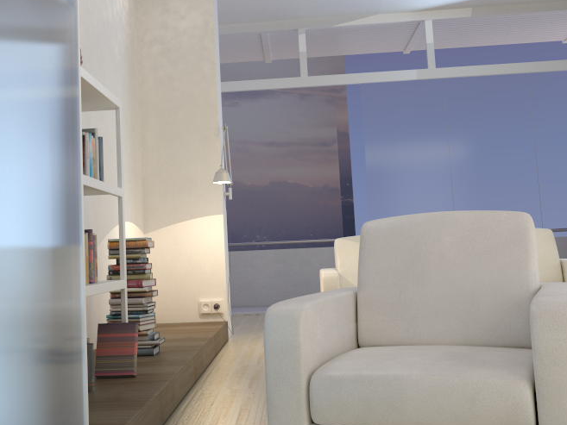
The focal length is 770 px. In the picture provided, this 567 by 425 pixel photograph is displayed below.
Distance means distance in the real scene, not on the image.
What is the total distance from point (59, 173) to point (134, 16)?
16.2 ft

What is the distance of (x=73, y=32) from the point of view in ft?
7.51

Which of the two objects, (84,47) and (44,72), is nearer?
(44,72)

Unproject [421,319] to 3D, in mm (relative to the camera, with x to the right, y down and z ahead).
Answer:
(487, 377, 2794)

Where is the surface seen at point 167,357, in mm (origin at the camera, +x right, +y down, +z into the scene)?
(-666, 831, 4412)

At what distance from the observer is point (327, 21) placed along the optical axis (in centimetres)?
940

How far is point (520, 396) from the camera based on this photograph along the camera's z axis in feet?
7.05

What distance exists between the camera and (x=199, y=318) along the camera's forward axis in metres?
6.67

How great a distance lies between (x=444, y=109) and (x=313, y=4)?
2.04 meters

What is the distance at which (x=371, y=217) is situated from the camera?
30.5ft

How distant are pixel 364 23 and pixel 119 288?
652cm

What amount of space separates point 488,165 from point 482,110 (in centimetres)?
66

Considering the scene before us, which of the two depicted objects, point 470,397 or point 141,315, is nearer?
point 470,397

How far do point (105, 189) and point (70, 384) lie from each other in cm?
153

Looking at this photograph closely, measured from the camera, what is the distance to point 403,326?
281 cm

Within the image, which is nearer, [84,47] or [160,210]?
[84,47]

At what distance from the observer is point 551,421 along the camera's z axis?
2.12m

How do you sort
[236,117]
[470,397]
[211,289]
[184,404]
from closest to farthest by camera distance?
[470,397] → [184,404] → [211,289] → [236,117]

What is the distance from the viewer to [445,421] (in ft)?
7.25

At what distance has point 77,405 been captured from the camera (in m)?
2.18

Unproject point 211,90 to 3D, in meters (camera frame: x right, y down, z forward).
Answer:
(-0.65, -1.09, 6.77)

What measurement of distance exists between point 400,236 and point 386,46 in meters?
8.08

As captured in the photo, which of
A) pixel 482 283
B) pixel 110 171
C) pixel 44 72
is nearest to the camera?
pixel 44 72
